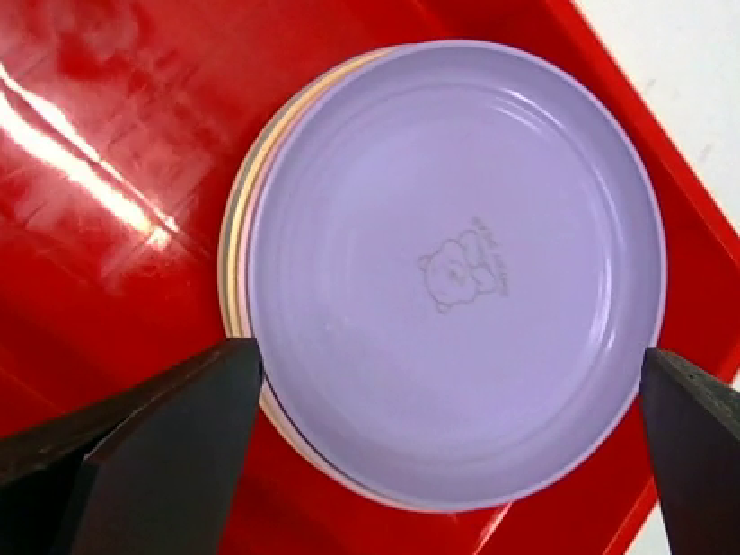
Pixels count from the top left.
in the frame, does the red plastic bin at (117, 8) sit left or right of the purple plate at (457, 255)?

left

Starting at the red plastic bin at (117, 8) in the picture, would you move down or up to reach the purple plate at (457, 255)?

down

